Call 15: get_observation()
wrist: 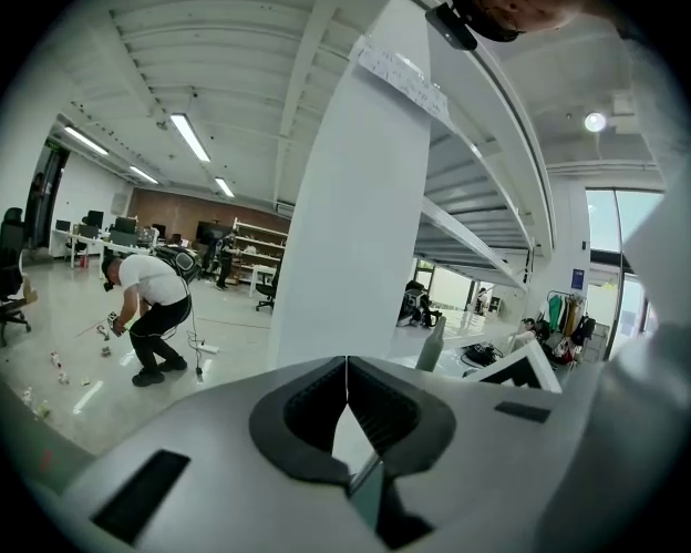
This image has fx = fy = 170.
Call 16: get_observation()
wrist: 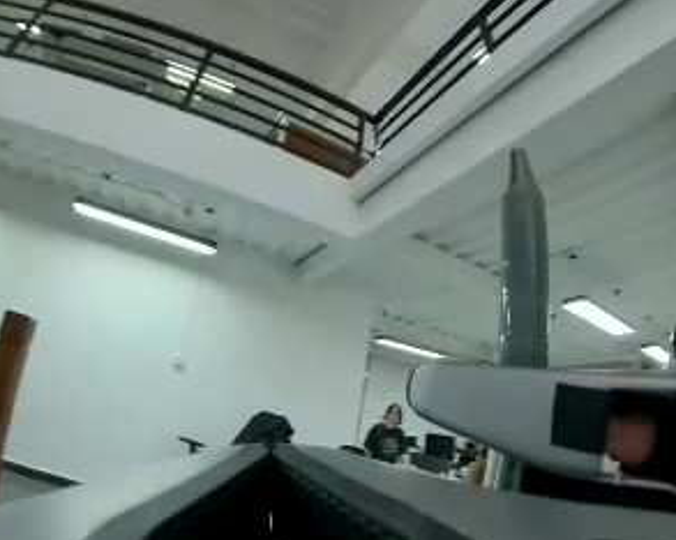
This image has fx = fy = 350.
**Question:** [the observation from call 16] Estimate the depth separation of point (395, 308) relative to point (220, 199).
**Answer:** Roughly 245.7 centimeters farther from the camera.

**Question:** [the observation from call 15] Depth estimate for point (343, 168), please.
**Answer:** Estimated at 22.7 centimeters.

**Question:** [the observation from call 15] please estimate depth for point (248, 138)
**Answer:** Estimated at 193.1 centimeters.

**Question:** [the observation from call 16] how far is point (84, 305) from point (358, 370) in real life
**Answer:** Estimated: 280.6 centimeters.

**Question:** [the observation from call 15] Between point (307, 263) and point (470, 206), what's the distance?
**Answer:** Around 134.1 centimeters, point to point.

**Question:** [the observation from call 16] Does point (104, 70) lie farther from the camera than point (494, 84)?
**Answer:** yes

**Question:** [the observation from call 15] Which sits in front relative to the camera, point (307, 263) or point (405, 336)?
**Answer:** Point (307, 263) is in front.

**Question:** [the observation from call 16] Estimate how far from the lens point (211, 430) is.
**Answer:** Somewhere near 279.6 centimeters.

